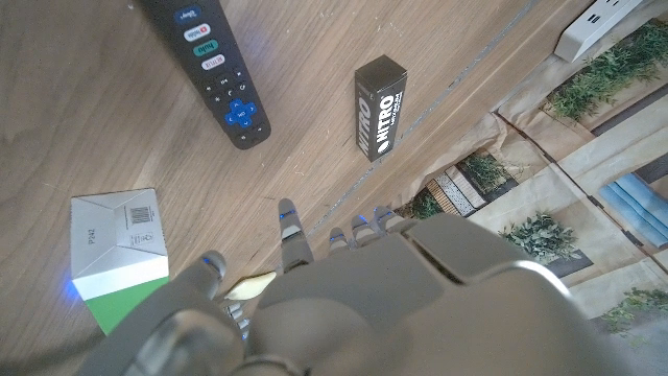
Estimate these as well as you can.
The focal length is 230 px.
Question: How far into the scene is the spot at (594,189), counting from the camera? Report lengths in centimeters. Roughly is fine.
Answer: Somewhere near 47 cm.

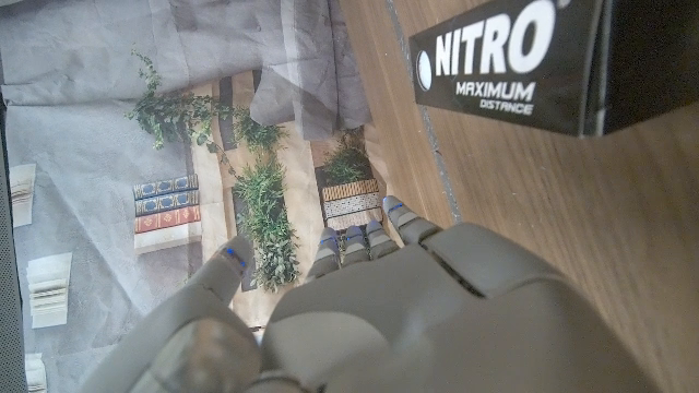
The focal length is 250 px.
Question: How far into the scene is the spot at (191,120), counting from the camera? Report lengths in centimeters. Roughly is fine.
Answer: Somewhere near 53 cm.

